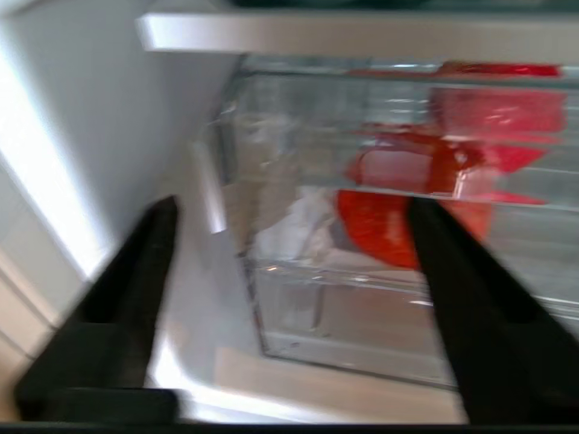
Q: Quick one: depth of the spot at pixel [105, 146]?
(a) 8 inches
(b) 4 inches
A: (b)
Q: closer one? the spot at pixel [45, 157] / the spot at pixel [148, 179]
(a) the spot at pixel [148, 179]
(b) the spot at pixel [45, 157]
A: (b)
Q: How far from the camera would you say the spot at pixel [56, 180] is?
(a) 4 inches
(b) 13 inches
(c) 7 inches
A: (a)
